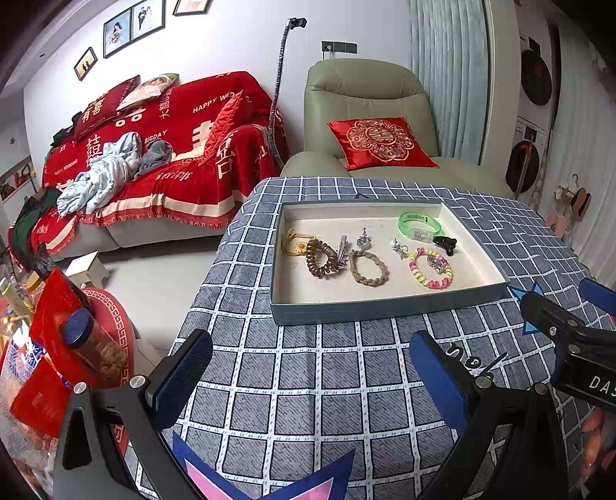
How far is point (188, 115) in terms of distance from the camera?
117.5 cm

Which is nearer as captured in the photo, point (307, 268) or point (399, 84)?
point (307, 268)

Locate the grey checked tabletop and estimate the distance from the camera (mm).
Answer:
(308, 385), 190 mm

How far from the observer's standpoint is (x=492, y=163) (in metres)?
1.006

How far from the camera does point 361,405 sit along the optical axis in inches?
6.73

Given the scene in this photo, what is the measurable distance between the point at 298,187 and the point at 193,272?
2.876ft

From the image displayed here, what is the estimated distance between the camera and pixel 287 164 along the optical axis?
2.733ft

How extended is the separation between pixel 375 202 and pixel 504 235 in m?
0.276

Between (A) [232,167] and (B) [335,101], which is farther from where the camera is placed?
(B) [335,101]

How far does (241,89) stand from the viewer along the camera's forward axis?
45.51 inches

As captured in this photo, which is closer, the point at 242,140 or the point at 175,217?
the point at 242,140

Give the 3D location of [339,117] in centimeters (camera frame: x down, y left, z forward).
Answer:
(-76.5, -15.1, 107.3)

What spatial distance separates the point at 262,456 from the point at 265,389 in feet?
0.212

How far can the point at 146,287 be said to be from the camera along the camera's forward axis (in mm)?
1048

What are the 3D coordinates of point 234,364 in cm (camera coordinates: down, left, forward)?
(9.9, 7.4, 20.7)

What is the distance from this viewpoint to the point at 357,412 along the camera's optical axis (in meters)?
0.167

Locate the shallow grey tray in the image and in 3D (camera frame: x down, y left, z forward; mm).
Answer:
(385, 308), at (45, -74, 225)

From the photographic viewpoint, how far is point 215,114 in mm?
1191

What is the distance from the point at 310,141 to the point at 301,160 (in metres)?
0.409
